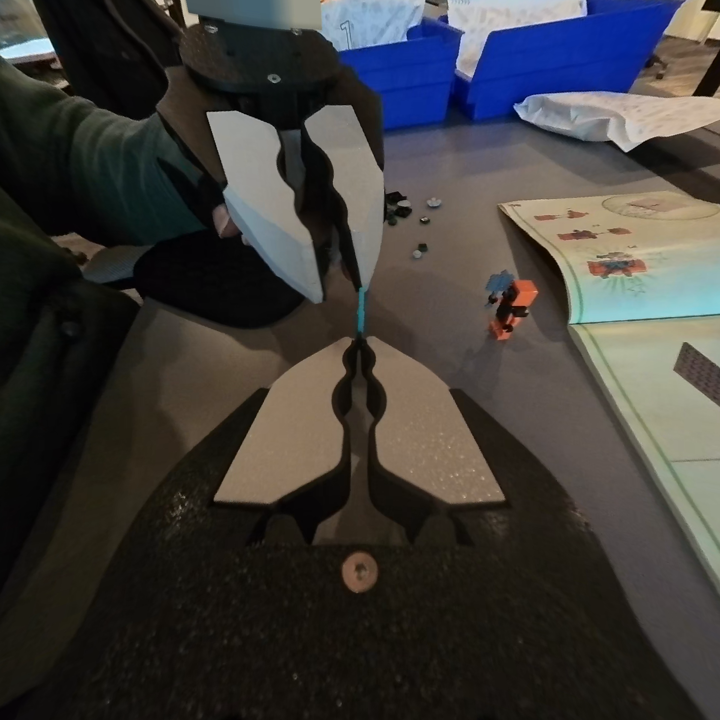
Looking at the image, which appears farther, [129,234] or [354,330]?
[129,234]

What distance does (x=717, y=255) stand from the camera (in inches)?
8.50

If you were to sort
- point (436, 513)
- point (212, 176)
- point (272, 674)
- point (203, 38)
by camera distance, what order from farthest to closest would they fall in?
point (203, 38) > point (212, 176) > point (436, 513) > point (272, 674)

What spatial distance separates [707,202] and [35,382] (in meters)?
0.551

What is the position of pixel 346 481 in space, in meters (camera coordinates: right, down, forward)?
(-0.003, 0.029, 0.073)

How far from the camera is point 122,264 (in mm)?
384

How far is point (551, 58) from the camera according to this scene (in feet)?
1.442

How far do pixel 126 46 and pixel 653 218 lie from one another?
4.380ft

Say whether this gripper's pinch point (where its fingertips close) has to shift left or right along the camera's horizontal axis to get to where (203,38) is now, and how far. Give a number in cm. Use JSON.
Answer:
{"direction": "left", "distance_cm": 7.1}

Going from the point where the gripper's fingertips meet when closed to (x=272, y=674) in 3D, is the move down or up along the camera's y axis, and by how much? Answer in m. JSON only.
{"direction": "down", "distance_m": 0.050}

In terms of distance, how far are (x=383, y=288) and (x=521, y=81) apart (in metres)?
0.464

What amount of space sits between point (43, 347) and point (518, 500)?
27.3 cm

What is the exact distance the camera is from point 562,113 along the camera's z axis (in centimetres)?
40.6

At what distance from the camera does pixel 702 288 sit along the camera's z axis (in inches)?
8.32

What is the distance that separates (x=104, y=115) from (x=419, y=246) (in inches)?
12.46

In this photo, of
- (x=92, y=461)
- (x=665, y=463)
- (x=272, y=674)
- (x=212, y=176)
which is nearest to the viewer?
(x=272, y=674)

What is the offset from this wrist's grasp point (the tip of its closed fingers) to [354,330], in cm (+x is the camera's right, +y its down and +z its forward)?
(-0.5, -1.5, 9.6)

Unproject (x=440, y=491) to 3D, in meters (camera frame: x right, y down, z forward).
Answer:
(0.018, 0.029, 0.066)

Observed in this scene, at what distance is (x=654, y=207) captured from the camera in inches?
11.09

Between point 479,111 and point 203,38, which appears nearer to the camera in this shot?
point 203,38

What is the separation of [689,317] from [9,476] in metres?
0.435

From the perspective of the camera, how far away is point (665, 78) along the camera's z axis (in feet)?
9.049

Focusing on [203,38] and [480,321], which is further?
[480,321]

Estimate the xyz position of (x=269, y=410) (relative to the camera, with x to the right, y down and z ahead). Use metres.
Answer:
(-0.026, 0.014, 0.087)

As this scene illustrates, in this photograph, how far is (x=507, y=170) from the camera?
0.382 meters

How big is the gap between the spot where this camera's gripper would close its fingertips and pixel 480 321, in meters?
0.132

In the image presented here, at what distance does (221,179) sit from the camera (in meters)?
0.117
